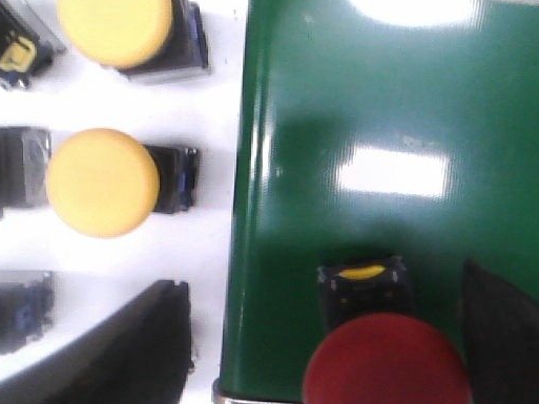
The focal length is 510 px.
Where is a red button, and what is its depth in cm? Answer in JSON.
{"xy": [386, 389], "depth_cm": 11.7}
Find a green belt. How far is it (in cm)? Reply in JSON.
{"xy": [459, 122], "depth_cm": 18.6}
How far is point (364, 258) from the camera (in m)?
0.19
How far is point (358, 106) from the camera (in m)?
0.18
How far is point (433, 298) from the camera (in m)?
0.19
